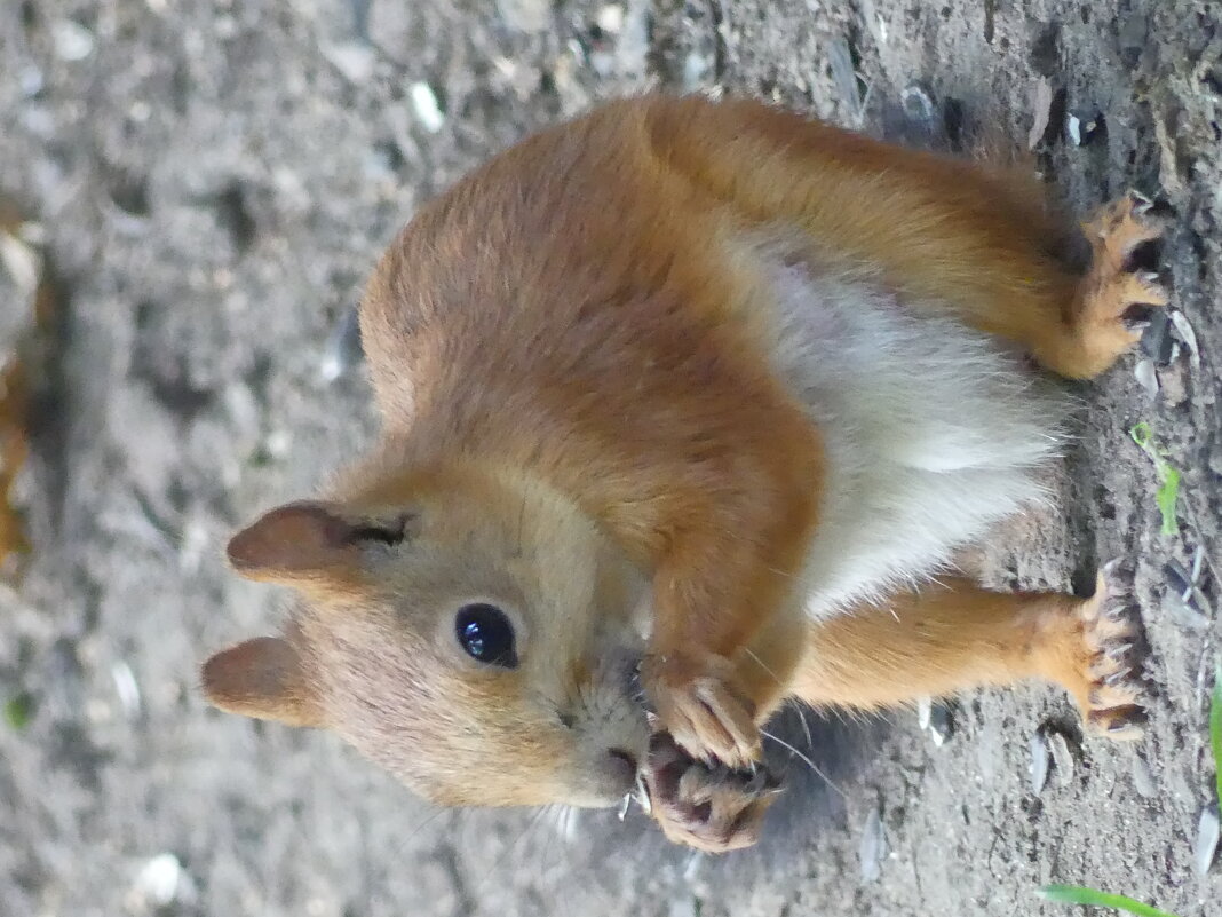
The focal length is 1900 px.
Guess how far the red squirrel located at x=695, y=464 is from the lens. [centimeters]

The depth is 27.4 cm.

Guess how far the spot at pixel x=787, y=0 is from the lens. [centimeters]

The depth is 36.0 cm.

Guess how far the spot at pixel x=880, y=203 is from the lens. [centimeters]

The depth is 29.3 cm.

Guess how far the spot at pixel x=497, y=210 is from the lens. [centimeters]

The depth is 29.8 cm.

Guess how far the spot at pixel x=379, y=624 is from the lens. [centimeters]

The depth is 27.0 cm.

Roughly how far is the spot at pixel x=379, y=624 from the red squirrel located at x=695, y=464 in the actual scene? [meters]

approx 0.050 m

